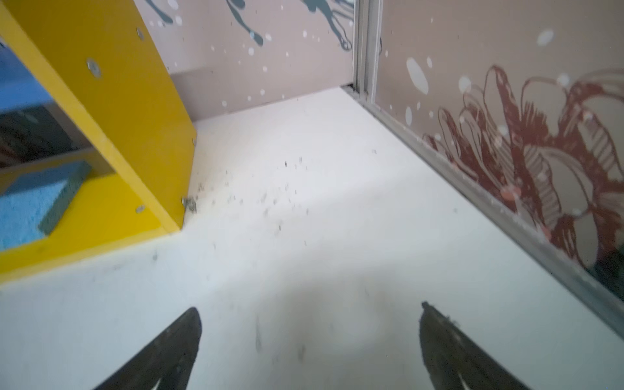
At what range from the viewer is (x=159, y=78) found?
0.266m

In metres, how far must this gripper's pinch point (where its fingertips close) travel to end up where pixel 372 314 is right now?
0.086

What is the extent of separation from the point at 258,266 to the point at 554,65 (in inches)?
11.89

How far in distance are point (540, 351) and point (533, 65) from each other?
0.220m

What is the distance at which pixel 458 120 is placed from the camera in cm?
29.3

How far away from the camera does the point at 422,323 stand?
0.300 ft

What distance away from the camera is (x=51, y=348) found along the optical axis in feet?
0.539

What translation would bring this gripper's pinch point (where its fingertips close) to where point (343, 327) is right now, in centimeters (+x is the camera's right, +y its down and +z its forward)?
(2.4, 3.9, 6.1)

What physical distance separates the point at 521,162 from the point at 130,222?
0.414m

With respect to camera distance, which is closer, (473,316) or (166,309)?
(473,316)

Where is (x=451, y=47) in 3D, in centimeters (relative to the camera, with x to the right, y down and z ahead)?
(17.5, -16.8, 27.2)

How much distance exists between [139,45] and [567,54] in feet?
1.303

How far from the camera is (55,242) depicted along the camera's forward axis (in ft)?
0.716

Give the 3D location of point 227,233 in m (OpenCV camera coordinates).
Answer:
(-0.084, 0.039, 0.221)

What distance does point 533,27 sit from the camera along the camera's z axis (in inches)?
7.59

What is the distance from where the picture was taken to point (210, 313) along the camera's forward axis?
0.558 feet

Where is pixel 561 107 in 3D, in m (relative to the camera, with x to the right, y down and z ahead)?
(0.218, -0.069, 0.190)

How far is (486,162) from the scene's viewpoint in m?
0.271

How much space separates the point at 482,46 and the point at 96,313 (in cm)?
43.9

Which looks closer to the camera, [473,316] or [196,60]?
[473,316]

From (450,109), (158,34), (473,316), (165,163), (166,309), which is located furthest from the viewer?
(158,34)

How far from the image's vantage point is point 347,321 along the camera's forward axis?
0.516 feet

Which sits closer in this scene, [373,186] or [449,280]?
[449,280]

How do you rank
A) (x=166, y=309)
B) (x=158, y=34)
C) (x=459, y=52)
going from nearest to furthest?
(x=166, y=309) < (x=459, y=52) < (x=158, y=34)

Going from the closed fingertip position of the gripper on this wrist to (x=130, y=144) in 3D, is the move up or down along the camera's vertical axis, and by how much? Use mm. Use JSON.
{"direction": "up", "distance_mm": 86}

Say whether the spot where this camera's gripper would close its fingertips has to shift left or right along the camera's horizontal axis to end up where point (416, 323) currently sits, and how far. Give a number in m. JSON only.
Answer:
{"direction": "right", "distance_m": 0.074}
